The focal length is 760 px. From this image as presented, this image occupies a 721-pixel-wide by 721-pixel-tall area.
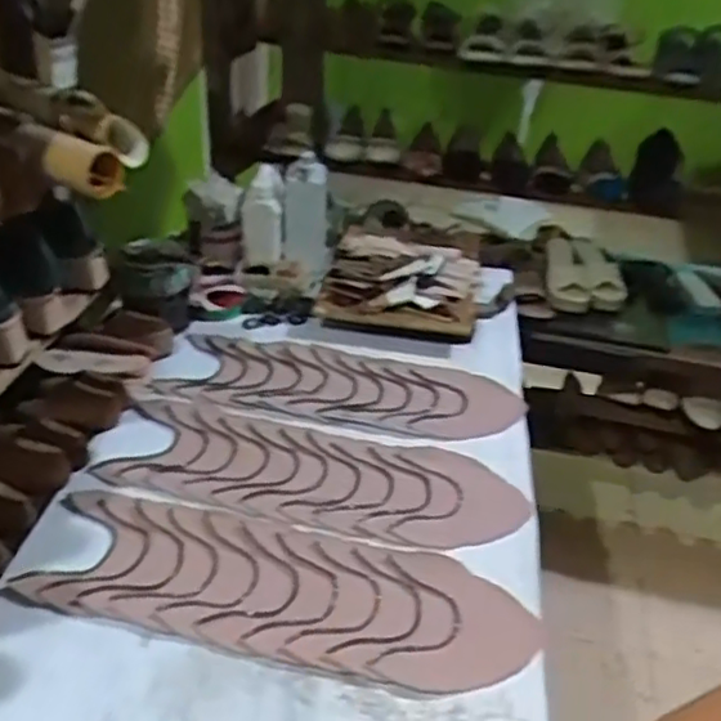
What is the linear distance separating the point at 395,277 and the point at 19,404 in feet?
2.003

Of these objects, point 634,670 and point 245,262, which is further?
point 634,670

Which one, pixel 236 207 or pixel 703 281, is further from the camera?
pixel 703 281

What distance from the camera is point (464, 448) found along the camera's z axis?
102.8cm

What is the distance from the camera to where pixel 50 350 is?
1.103 meters

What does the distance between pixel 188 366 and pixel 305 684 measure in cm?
55.0

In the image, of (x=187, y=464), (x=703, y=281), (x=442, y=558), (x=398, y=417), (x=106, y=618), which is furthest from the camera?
(x=703, y=281)

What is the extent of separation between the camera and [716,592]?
1.842 metres

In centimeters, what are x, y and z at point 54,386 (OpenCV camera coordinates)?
(-41.1, 3.5, 102.3)

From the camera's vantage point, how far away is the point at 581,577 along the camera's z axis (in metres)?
1.811

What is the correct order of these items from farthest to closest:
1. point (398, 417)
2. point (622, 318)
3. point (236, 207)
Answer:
1. point (622, 318)
2. point (236, 207)
3. point (398, 417)

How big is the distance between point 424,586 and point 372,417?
29.6 cm

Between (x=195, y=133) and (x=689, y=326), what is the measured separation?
134.0cm

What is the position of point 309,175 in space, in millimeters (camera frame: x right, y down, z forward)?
(-92, -335, 1381)

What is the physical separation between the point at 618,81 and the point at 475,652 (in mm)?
1138

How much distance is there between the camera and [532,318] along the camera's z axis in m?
1.590

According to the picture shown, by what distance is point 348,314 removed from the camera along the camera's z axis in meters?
1.227

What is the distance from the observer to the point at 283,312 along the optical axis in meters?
1.283

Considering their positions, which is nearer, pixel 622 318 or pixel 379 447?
pixel 379 447

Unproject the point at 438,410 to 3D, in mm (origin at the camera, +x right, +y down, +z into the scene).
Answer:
(112, 72, 1101)

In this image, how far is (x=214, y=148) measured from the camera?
1.997m

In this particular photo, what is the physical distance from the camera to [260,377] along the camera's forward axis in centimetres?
113.2

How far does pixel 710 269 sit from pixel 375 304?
1011 millimetres
